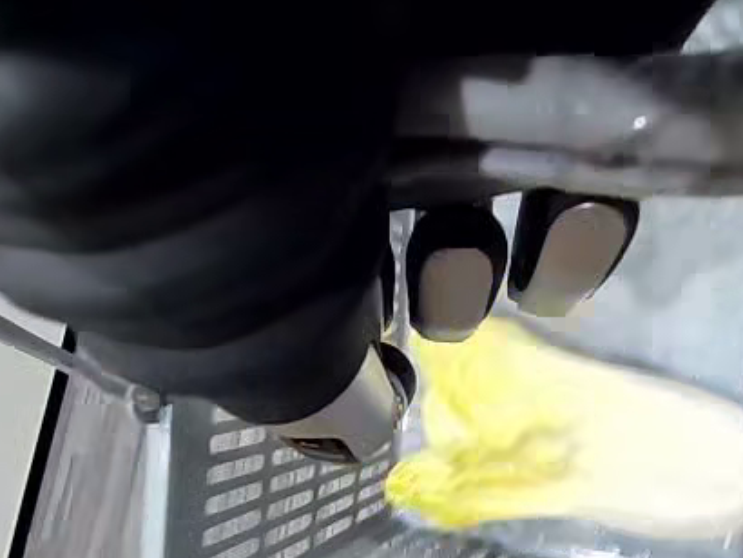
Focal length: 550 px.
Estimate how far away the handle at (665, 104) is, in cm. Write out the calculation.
Actual size ~ 1.6 cm
Opposite edges: (663, 55), (671, 194)
Apparent size = sqrt((671 - 663)**2 + (194 - 55)**2) = 139 px
Depth = focal length * actual size / apparent size = 550 * 1.6 / 139 = 6.3 cm
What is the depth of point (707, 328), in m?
0.287
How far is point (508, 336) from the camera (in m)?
0.321
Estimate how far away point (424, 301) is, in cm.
10.2
